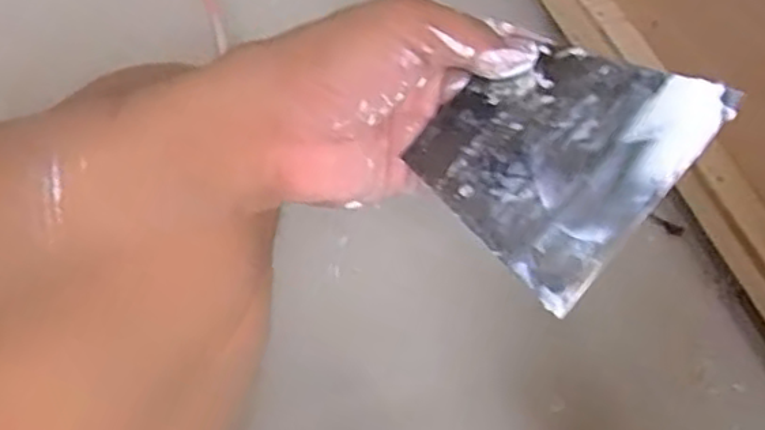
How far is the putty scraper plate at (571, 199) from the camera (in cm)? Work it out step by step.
Edges: (736, 90), (548, 311)
Physical size ≈ 11.5 cm
Size in the image = √((736 - 548)² + (311 - 90)²) = 290 px
Focal length ≈ 810 px
Distance = focal length · physical size / size in the image = 810 · 11.5 / 290 = 32.1 cm
